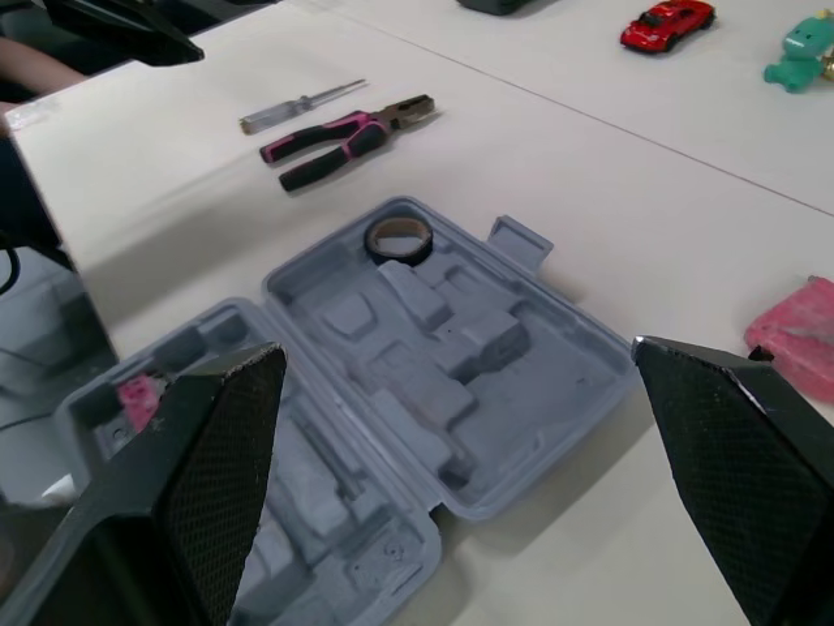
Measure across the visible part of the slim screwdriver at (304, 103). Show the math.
Actual size ~ 13.2 cm
Opposite edges: (241, 128), (365, 80)
Apparent size = sqrt((365 - 241)**2 + (128 - 80)**2) = 133 px
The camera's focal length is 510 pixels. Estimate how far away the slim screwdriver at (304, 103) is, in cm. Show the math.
Depth = focal length * actual size / apparent size = 510 * 13.2 / 133 = 50.6 cm
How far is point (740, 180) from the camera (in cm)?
34.5
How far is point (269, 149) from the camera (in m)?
0.430
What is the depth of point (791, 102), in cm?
39.5
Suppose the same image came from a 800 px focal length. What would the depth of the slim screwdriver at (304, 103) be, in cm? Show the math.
Depth = focal length * actual size / apparent size = 800 * 13.2 / 133 = 79.4 cm
